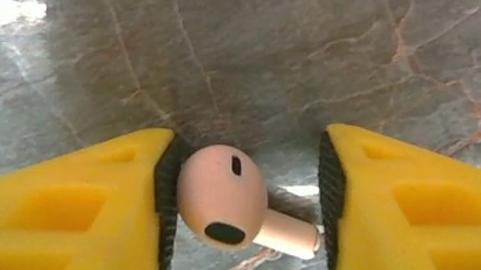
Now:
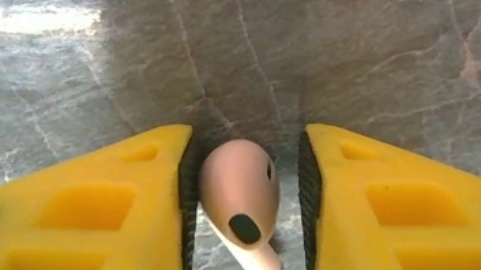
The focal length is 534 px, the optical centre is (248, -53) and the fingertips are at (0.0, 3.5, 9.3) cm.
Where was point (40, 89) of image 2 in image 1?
out of view
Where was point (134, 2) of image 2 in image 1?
out of view
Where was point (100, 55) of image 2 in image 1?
[27, 50]
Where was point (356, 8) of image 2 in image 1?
out of view
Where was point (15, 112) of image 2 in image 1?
out of view
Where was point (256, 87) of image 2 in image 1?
[192, 78]
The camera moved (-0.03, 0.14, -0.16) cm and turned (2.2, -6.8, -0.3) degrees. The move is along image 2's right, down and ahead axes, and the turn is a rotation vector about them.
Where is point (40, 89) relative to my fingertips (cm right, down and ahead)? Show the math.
In image 1: out of view, so can't triangulate
Depth by eye ≈ 9.1 cm
Right of the camera = (x - centre x) · depth / focal length = (40 - 248) · 9.1 / 534 = -3.5 cm
Down from the camera = (y - centre y) · depth / focal length = (89 - (-53)) · 9.1 / 534 = 2.4 cm
Offset = (right, down, depth) - fingertips = (-3.5, 2.4, 9.1) - (0.0, 3.5, 9.3) = (-3.5, -1.1, -0.2) cm
Would closing now pinch that exact spot? maybe
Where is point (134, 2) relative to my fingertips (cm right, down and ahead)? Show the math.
In image 1: out of view, so can't triangulate
Depth by eye ≈ 8.4 cm
Right of the camera = (x - centre x) · depth / focal length = (134 - 248) · 8.4 / 534 = -1.8 cm
Down from the camera = (y - centre y) · depth / focal length = (2 - (-53)) · 8.4 / 534 = 0.9 cm
Offset = (right, down, depth) - fingertips = (-1.8, 0.9, 8.4) - (0.0, 3.5, 9.3) = (-1.8, -2.6, -0.9) cm
Would closing now pinch that exact spot? no
